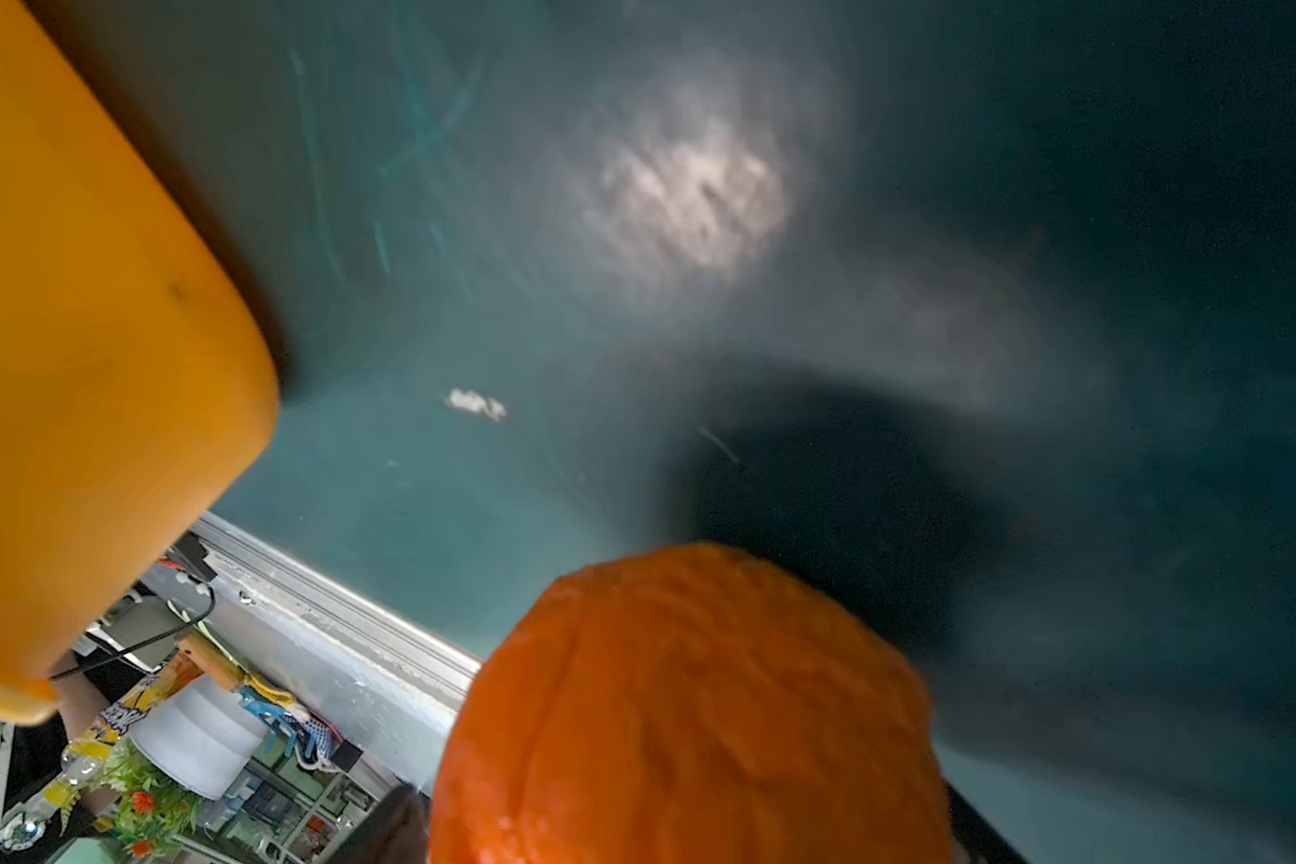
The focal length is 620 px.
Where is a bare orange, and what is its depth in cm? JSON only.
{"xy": [686, 800], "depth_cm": 6.2}
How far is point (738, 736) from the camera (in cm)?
6.5
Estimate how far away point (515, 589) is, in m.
0.151
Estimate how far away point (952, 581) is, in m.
0.079
